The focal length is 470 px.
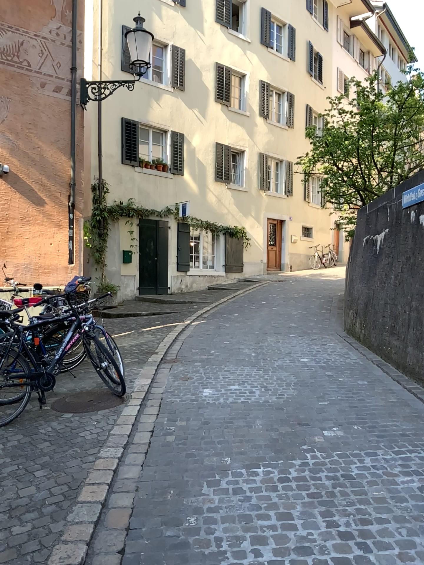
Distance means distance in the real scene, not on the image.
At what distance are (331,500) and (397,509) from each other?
1.16 ft

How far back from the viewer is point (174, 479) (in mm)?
2969

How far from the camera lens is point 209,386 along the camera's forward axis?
494 centimetres

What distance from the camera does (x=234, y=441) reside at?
3.54 m

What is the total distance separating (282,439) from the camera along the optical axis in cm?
358

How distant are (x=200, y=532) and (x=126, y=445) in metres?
1.22

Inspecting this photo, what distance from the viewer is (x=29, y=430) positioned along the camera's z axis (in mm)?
3838

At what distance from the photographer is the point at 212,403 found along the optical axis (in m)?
4.39

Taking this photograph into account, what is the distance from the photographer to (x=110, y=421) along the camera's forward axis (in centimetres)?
393

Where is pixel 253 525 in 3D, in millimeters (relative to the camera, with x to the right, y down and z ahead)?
(213, 1272, 2451)

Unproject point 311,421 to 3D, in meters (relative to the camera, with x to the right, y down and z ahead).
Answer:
(0.82, 1.18, 3.94)

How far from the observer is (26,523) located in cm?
245

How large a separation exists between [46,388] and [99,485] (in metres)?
1.78

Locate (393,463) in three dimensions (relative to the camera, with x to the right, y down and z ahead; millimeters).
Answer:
(1205, 1222, 3152)

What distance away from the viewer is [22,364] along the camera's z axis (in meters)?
4.23
